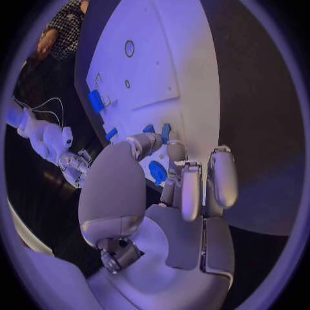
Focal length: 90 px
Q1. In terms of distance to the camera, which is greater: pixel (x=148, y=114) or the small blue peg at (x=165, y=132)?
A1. Pixel (x=148, y=114)

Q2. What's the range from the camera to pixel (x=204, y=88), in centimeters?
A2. About 8.4 centimeters

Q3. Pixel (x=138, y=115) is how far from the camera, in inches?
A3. About 6.7 inches

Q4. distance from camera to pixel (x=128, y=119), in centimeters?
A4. About 19.5 centimeters

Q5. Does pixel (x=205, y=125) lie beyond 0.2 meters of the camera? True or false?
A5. False

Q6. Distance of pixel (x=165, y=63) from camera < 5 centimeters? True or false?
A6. False

